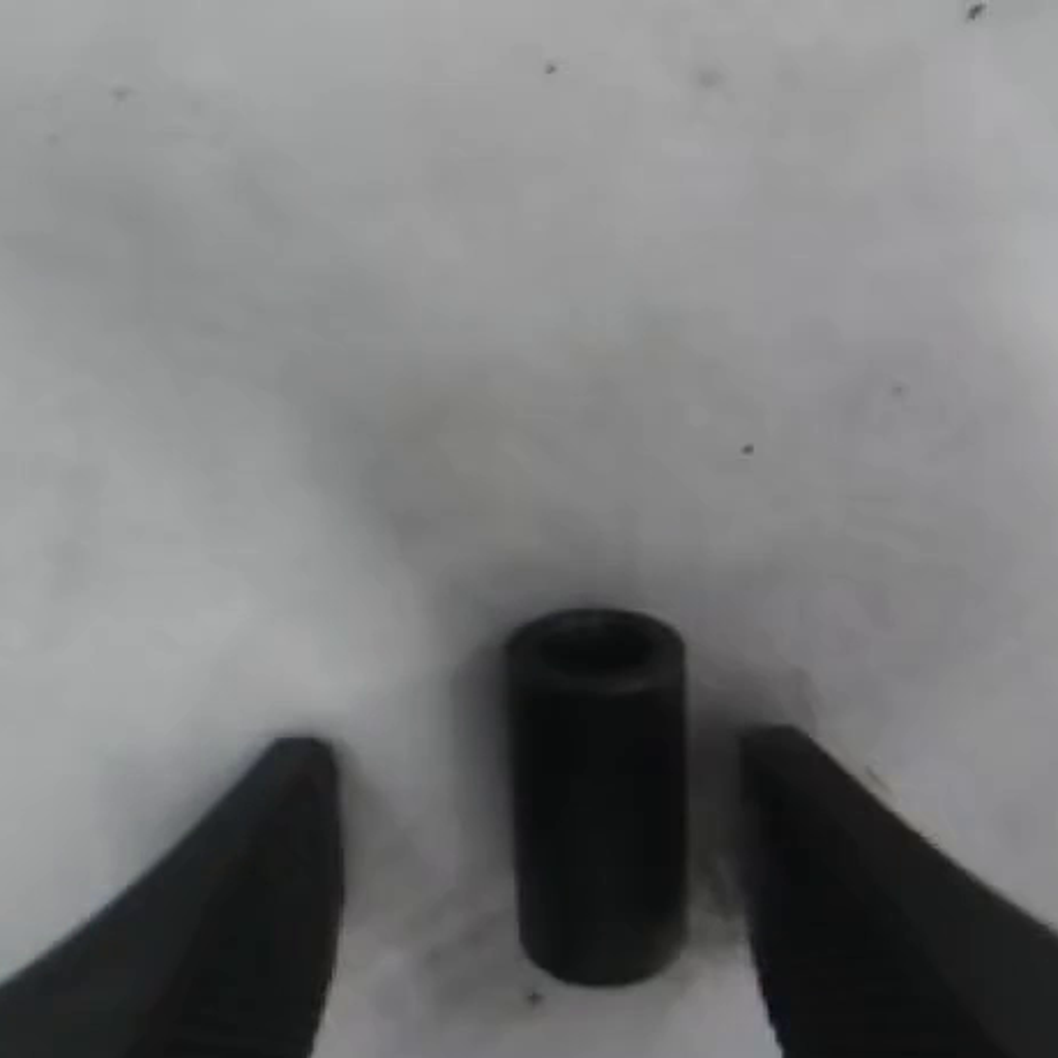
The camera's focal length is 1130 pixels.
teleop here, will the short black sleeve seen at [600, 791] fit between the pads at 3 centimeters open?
yes
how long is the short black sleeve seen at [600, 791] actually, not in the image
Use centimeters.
I make the short black sleeve seen at [600, 791] about 3.9 centimeters.
